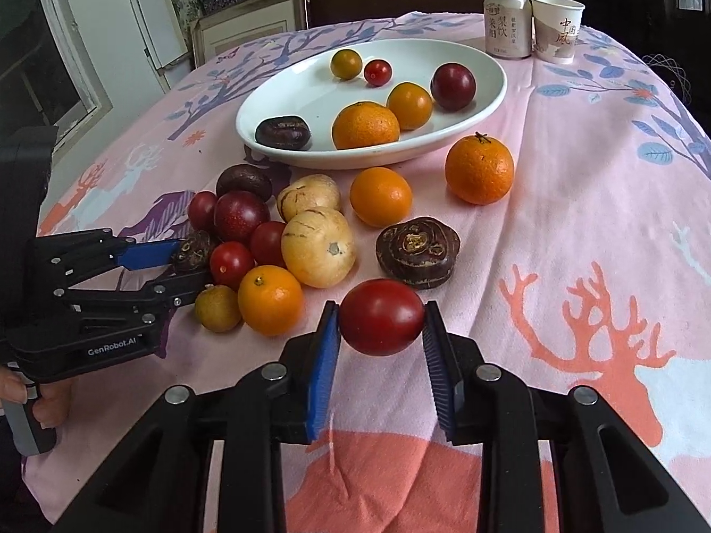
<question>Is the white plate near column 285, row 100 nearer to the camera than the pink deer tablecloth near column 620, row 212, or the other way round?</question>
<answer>The pink deer tablecloth</answer>
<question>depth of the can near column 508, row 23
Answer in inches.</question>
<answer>12.9 inches</answer>
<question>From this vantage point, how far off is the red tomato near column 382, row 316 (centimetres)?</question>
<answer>10.7 centimetres</answer>
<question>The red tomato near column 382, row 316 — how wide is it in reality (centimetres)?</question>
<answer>3.0 centimetres</answer>
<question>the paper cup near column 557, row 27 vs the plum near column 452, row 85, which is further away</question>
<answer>The paper cup</answer>
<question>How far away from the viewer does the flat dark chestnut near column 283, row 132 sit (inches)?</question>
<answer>9.8 inches</answer>
